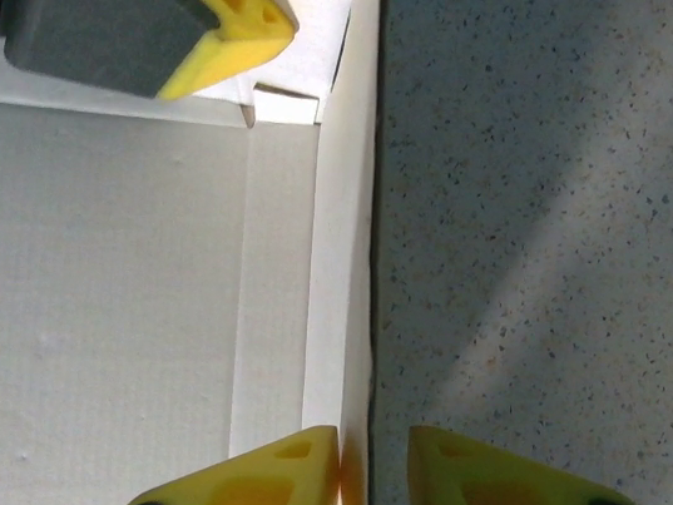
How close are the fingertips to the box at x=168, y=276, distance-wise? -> The box is 14.4 cm away.
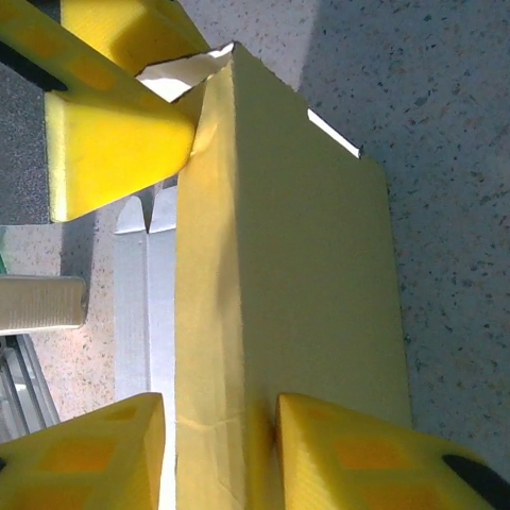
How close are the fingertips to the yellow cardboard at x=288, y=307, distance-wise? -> The yellow cardboard at x=288, y=307 is 3.2 cm away.
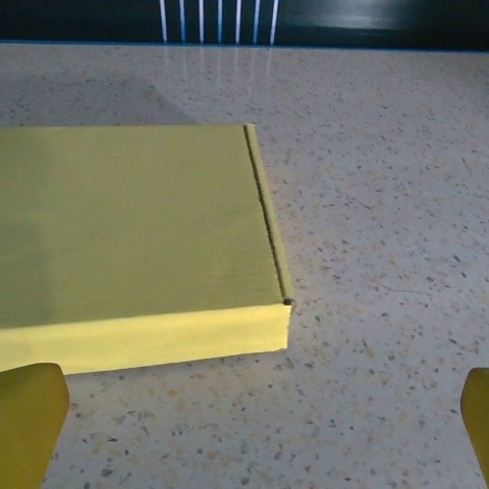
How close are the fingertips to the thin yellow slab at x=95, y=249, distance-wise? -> The thin yellow slab at x=95, y=249 is 11.5 cm away.
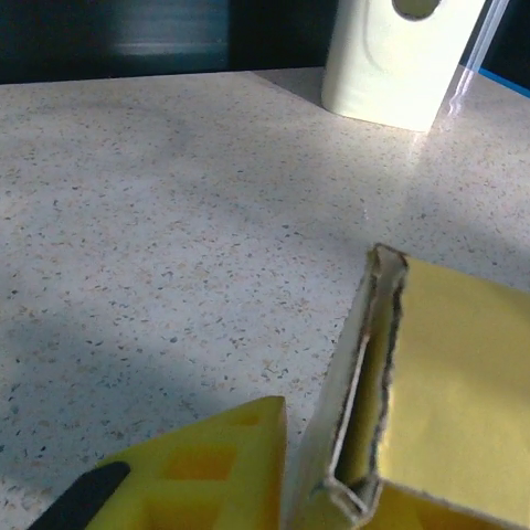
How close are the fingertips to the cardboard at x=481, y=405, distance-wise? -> The cardboard is 5.2 cm away.
